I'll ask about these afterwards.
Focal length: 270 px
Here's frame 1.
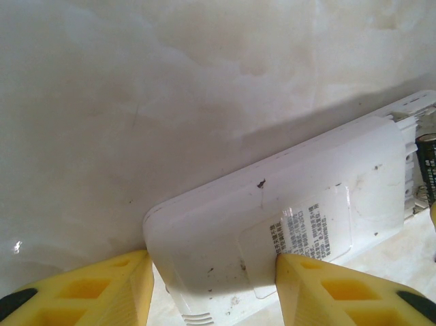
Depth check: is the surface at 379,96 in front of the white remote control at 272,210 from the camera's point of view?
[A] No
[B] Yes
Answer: A
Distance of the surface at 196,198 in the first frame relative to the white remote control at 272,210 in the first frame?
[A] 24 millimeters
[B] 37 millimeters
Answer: A
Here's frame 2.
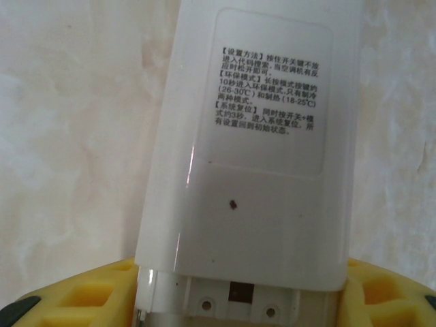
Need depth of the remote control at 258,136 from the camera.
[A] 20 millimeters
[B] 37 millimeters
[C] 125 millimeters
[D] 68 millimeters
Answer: D
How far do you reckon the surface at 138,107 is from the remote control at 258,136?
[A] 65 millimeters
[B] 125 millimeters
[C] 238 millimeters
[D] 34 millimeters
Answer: A
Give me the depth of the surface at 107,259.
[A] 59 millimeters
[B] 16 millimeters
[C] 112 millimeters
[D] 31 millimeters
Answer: C
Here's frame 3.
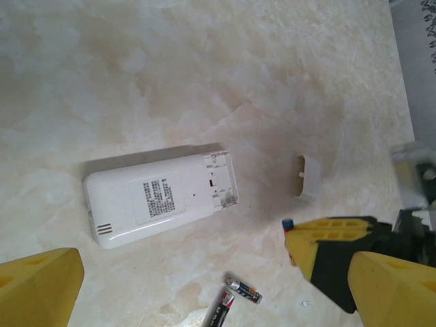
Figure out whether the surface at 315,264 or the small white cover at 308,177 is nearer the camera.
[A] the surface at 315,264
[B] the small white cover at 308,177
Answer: A
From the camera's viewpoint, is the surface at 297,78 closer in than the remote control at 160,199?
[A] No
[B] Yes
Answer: A
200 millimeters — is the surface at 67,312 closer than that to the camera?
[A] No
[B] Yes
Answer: B
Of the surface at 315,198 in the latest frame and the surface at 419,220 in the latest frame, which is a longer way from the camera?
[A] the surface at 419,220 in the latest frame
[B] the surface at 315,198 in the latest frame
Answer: B
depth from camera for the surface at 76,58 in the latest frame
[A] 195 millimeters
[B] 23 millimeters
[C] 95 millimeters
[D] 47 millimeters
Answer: A
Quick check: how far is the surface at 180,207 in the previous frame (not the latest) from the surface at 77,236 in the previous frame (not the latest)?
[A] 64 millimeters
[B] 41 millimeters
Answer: A
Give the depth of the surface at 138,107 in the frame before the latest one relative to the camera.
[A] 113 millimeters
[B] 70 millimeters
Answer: A
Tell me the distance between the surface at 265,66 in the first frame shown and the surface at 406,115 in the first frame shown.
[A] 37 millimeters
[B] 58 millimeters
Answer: B
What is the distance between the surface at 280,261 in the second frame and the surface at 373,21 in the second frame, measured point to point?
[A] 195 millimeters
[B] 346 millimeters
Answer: A
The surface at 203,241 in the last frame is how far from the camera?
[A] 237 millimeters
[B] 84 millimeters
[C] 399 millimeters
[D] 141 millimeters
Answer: A
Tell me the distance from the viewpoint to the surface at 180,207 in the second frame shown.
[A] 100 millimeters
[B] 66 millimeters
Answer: B
